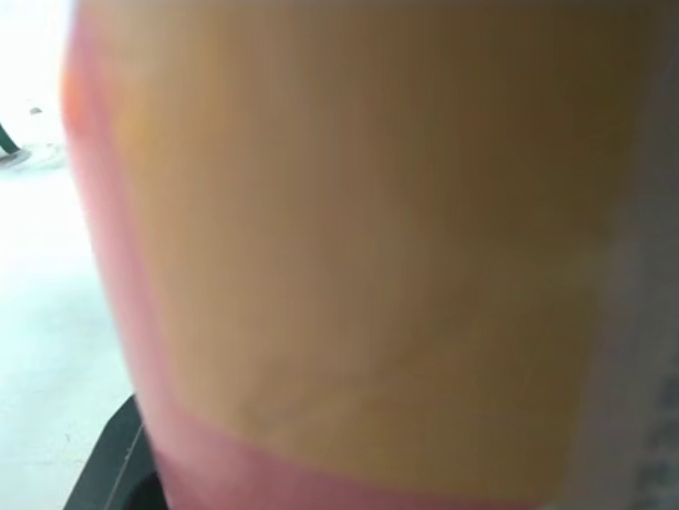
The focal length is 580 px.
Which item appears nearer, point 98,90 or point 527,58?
point 527,58

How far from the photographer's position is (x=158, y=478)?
0.064 metres

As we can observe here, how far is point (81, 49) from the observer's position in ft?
0.247

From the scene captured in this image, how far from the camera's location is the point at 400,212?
0.047 m

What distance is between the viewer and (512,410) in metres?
0.045

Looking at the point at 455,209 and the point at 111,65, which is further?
the point at 111,65

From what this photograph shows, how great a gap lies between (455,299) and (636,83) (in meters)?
0.020

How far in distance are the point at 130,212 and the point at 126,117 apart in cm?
1.0

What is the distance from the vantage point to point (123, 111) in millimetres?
66

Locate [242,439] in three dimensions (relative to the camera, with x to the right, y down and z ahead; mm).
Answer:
(-9, 17, 55)

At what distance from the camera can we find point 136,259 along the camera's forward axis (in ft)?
0.213

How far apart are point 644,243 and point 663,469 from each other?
0.020 meters

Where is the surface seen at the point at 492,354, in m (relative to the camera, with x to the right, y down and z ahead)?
(0.012, 0.008, 0.045)

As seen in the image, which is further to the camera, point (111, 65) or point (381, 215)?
point (111, 65)

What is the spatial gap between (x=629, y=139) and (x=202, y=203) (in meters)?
0.037

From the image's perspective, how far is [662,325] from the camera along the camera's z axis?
0.044 metres

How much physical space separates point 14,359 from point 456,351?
0.142 m

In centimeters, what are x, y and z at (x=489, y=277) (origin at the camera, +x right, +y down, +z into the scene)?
(1.2, 0.2, 4.4)

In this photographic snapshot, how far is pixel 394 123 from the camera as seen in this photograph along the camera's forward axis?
0.046 metres

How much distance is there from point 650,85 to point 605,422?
0.086ft

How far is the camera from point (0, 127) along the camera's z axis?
0.250 meters
